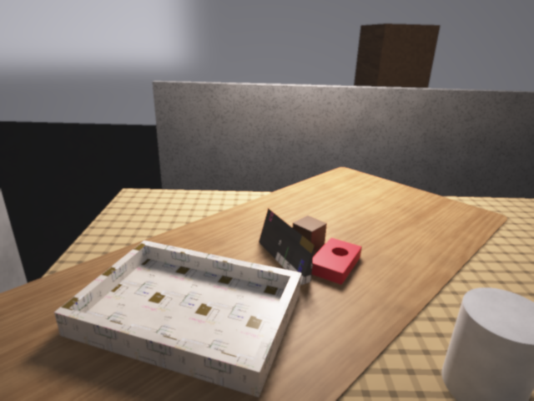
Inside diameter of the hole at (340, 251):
2.1 centimeters
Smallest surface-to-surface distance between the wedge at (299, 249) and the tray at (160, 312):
1.6 centimeters
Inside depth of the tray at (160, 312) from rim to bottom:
1.9 centimeters
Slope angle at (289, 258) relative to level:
75°
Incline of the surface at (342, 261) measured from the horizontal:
0°
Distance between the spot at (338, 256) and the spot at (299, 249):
5.4 centimeters
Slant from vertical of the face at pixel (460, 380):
0°
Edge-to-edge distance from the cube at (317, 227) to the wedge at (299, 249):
2.5 centimeters
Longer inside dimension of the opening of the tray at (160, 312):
17.9 centimeters
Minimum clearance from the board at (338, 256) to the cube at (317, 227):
1.0 centimeters
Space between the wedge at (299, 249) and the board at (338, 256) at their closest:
0.7 centimeters
